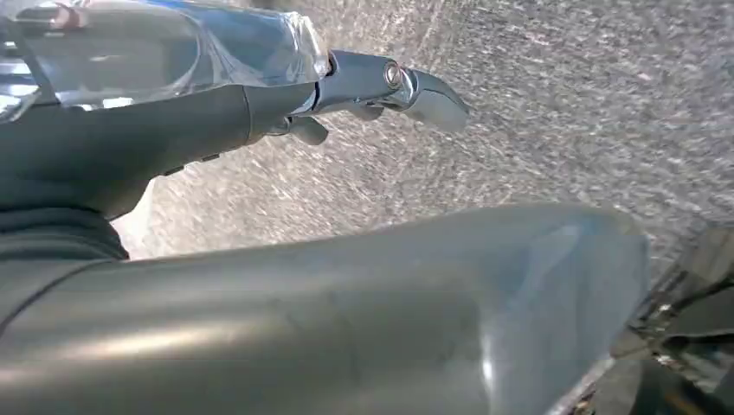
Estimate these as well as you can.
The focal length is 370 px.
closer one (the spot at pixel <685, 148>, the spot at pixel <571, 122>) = spot at pixel <685, 148>
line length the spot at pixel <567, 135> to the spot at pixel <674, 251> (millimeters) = 72
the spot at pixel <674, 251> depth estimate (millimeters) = 167
